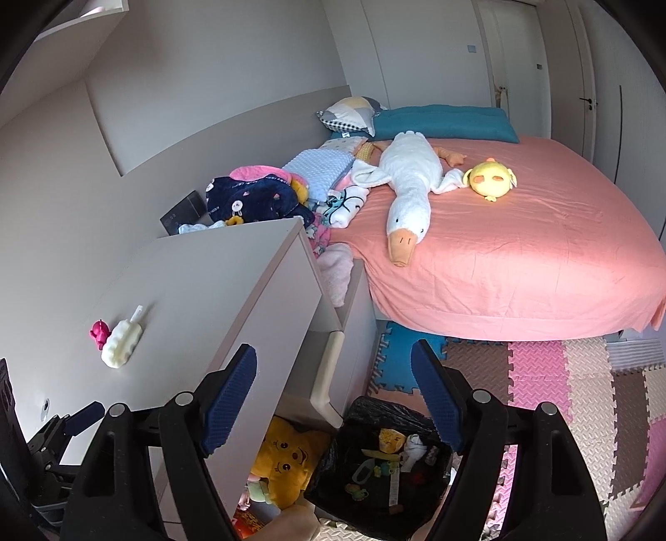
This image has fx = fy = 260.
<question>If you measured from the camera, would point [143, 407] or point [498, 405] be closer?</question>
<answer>point [498, 405]</answer>
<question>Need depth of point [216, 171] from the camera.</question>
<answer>80.4 cm</answer>
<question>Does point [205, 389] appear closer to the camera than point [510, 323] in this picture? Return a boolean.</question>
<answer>true</answer>
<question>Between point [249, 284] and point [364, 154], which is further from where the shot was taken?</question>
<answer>point [364, 154]</answer>
